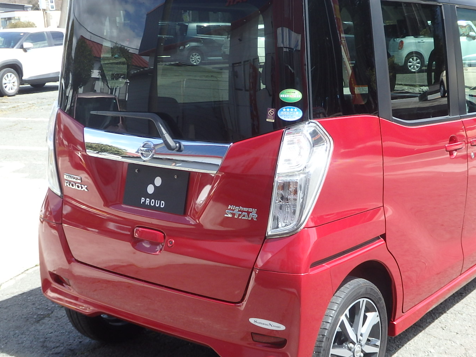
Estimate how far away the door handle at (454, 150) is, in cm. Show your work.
Opposite edges: (445, 146), (465, 146)
Actual size ≈ 9.3 cm
Size in the image = 465 - 445 = 20 px
Focal length ≈ 720 px
Depth = focal length × actual size / size in the image = 720 × 9.3 / 20 = 334.8 cm
